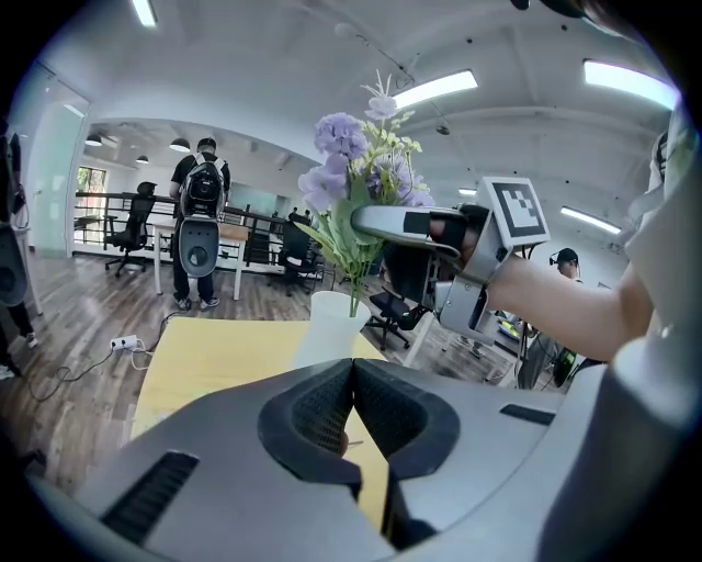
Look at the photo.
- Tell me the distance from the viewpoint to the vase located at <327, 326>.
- 0.7 feet
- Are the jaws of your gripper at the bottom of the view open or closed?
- The jaws look closed, with their tips meeting.
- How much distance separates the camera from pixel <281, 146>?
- 7.6 feet
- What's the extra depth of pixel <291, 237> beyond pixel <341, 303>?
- 7.7 feet
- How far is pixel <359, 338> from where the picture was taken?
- 2.0 feet
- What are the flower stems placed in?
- The flower stems are in a white vase.
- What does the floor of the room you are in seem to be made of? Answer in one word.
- Wood
